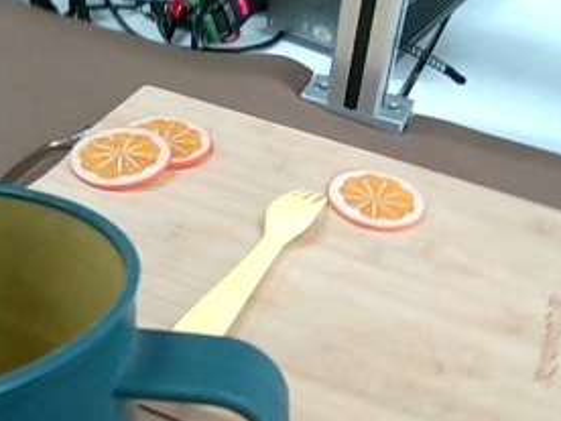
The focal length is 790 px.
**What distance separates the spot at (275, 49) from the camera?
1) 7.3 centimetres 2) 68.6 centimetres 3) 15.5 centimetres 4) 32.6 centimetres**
2)

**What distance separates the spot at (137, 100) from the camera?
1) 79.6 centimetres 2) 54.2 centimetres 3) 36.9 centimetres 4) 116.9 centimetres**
2)

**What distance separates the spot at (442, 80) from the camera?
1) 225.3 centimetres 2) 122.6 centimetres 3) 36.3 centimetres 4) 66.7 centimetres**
4)

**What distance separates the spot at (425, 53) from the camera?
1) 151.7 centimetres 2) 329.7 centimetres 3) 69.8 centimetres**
3)

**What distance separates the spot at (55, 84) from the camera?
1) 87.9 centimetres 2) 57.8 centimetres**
2)

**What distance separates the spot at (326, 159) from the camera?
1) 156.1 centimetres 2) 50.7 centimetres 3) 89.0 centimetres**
2)

